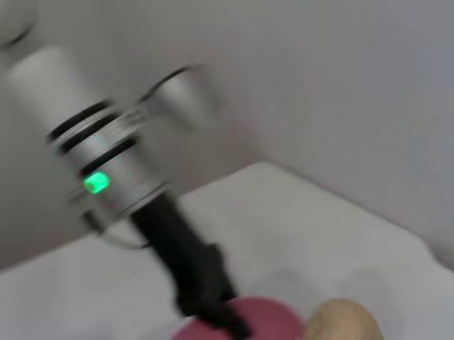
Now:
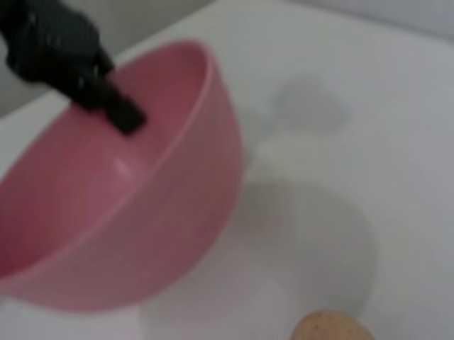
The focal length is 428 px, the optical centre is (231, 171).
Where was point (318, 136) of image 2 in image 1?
[308, 308]
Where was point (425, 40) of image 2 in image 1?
[392, 234]
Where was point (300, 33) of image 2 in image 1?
[301, 213]
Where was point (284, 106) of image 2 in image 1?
[285, 277]
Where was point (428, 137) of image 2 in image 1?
[385, 320]
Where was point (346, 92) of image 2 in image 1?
[331, 272]
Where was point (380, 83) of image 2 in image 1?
[356, 268]
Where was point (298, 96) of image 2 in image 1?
[295, 270]
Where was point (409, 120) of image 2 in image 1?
[374, 303]
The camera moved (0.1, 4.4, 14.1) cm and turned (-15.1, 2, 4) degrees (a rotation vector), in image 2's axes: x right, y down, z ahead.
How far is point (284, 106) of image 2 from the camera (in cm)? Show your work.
In image 1: (285, 277)
Lens distortion: small
Corrected for the turn = (285, 277) rotated by (15.1, -2, -4) degrees = (272, 159)
Parallax in y = 159 - 106 = 53 px
Pixels from centre = 159 - 171 = -12 px
Depth = (focal length * move down - pixels from centre * move ahead) / parallax = (428 * 4.4 - (-12) * 14.1) / 53 = (1883.2 - (-169.2)) / 53 = 2052.4 / 53 = 38.7 cm
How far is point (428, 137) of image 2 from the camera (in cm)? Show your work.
In image 1: (385, 320)
Lens distortion: small
Corrected for the turn = (385, 320) rotated by (15.1, -2, -4) degrees = (367, 191)
Parallax in x = 367 - 428 = -61 px
Pixels from centre = 367 - 231 = 136 px
Depth = (focal length * move right - pixels from centre * move ahead) / parallax = (428 * 0.1 - 136 * 14.1) / (-61) = (42.8 - 1917.6) / (-61) = -1874.8 / (-61) = 30.7 cm
